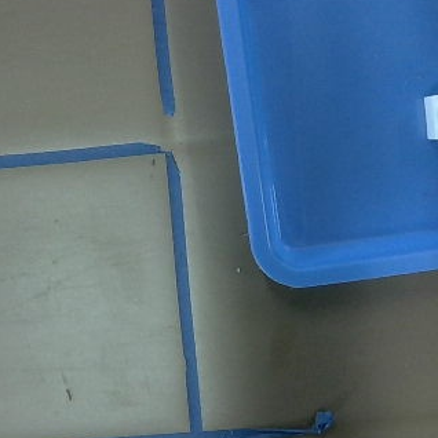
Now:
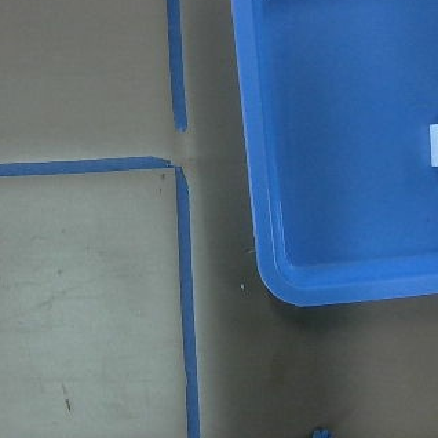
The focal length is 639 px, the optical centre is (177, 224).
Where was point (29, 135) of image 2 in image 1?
[17, 126]
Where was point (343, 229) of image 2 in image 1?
[339, 208]
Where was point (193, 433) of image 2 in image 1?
[195, 418]
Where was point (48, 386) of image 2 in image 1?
[49, 376]
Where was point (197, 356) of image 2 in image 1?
[196, 341]
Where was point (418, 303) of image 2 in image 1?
[418, 280]
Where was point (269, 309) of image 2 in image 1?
[266, 292]
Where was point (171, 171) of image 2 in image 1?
[161, 157]
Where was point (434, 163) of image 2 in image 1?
[430, 136]
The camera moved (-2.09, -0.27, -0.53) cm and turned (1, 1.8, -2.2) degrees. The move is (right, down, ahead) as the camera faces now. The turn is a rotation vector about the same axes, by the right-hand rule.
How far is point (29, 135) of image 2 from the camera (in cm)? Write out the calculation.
Same point in image 1: (17, 126)
Lens distortion: small
Corrected for the turn = (17, 126) rotated by (-1, -1.8, 2.2) degrees = (0, 130)
Shift in x = 0 - 29 = -29 px
Pixels from centre = 0 - 177 = -177 px
Depth = (focal length * move right - pixels from centre * move ahead) / shift = (639 * (-2.09) - (-177) * (-0.53)) / (-29) = (-1335.51 - 93.81) / (-29) = -1429.32 / (-29) = 49.3 cm
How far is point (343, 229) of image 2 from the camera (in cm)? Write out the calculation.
Same point in image 1: (339, 208)
Lens distortion: small
Corrected for the turn = (339, 208) rotated by (-1, -1.8, 2.2) degrees = (318, 225)
Shift in x = 318 - 343 = -25 px
Pixels from centre = 318 - 177 = 141 px
Depth = (focal length * move right - pixels from centre * move ahead) / shift = (639 * (-2.09) - 141 * (-0.53)) / (-25) = (-1335.51 - (-74.73)) / (-25) = -1260.78 / (-25) = 50.4 cm
